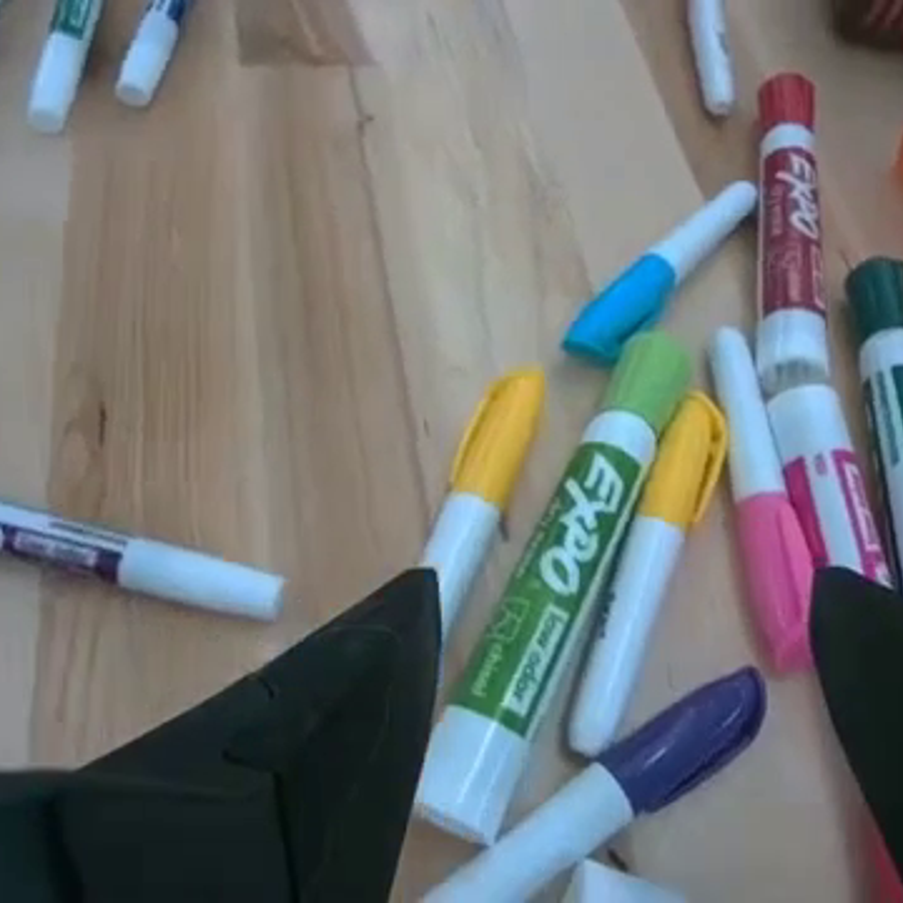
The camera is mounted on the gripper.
Hey, can you tell me whether the green marker @ (480,743) is closer to the camera or farther from it than the blue marker @ (625,312)?
closer
If the robot moves its gripper to the right, does the gripper move toward the yellow marker @ (502,427)?
no
which way does the blue marker @ (625,312) move in the image to get to the green marker @ (480,743), up or down?
down
The green marker @ (480,743): which way does the blue marker @ (625,312) have to move to get there, right or left?
left
To head to the green marker @ (480,743), should the yellow marker @ (502,427) move down or up in the image?
down
